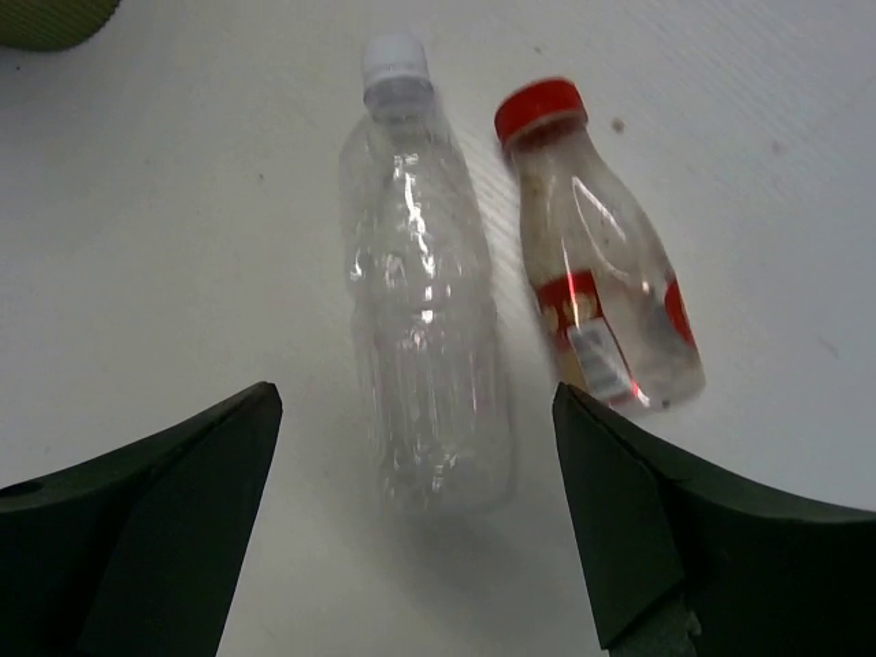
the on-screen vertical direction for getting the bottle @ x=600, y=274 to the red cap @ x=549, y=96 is up
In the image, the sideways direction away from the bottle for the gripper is left.
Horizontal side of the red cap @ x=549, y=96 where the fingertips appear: left
